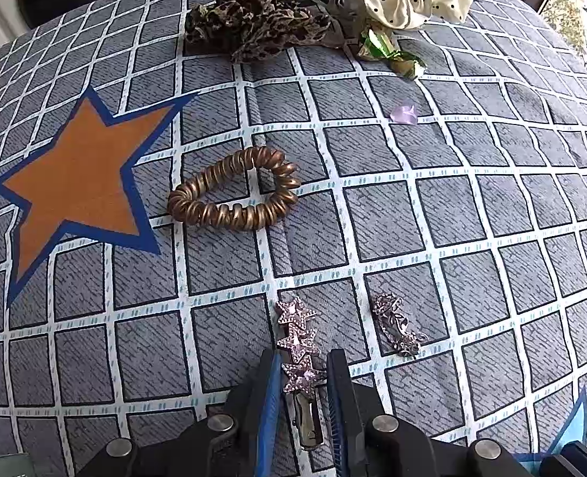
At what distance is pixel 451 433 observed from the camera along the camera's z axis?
0.394 feet

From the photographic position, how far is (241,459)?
6.6cm

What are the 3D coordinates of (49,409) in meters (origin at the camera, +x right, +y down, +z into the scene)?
(-0.126, 0.082, 0.119)

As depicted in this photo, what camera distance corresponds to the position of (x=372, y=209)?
6.29 inches

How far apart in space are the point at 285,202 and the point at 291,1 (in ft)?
0.52

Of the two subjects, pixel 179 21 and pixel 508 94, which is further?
pixel 179 21

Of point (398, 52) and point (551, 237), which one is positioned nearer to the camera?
point (551, 237)

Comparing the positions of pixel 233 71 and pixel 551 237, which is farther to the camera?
pixel 233 71

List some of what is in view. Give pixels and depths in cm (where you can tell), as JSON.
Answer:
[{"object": "silver clip", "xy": [398, 326], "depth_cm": 13.9}, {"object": "orange star", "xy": [80, 186], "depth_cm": 16.5}, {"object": "checked grey cloth", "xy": [408, 228], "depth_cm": 15.7}, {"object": "bronze spiral hair tie", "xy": [236, 196]}, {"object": "pink star hair clip", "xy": [297, 331], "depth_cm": 13.7}]

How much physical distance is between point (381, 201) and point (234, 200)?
0.07 m

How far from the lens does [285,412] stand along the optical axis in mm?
124

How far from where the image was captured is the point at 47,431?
0.373ft

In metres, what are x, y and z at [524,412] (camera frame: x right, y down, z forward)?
(0.118, 0.085, 0.122)

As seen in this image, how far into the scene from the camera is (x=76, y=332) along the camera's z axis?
0.440ft

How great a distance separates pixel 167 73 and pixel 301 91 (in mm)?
95

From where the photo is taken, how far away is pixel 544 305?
0.14m

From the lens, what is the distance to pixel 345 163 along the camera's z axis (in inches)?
6.62

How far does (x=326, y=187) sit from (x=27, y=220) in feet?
0.59
